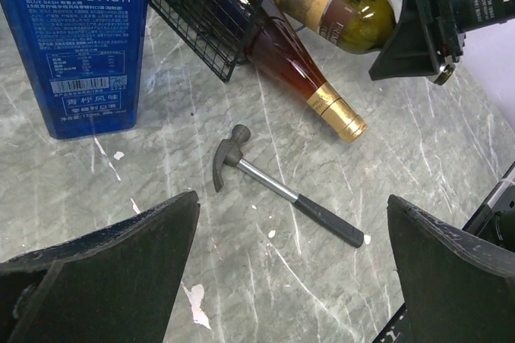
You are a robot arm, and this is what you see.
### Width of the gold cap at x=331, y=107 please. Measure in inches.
1.0 inches

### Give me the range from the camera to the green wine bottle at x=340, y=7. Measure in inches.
13.5 inches

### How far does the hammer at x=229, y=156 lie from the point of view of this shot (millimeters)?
290 millimeters

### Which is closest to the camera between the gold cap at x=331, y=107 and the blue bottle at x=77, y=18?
the blue bottle

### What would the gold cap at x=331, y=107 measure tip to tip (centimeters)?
6.1 centimeters

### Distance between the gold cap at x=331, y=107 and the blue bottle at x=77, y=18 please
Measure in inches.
8.5 inches

